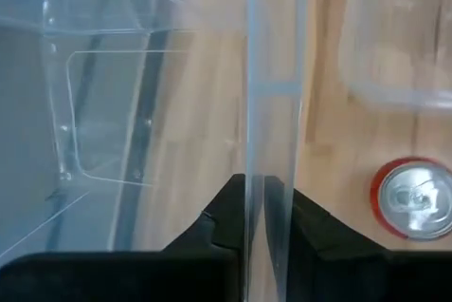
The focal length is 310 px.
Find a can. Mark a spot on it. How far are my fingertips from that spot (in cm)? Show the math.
Where the fingertips would meet: at (257, 188), depth: about 11.0 cm
Can: at (417, 198), depth: about 22.0 cm
Ahead = object depth - fingertip depth = 22.0 - 11.0 = 11.0 cm
Right of the fingertips: about 12.6 cm
Down from the fingertips: about 2.7 cm
Straight-line distance = sqrt(ahead^2 + right^2 + down^2) = sqrt(11.0^2 + 12.6^2 + 2.7^2) = 16.9 cm
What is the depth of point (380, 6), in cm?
36.4
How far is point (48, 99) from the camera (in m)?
0.505
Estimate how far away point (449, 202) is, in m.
0.213
